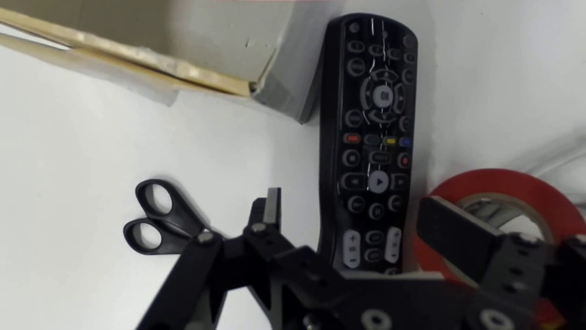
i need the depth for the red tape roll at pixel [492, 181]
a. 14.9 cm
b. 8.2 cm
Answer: a.
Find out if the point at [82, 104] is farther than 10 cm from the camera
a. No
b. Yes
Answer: b.
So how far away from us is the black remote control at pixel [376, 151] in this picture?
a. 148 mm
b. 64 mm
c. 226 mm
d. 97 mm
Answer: a.
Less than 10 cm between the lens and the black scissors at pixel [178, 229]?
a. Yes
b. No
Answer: b.
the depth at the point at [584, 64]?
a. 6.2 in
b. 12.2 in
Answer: a.
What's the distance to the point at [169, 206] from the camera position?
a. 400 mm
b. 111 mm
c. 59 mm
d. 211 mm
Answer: d.
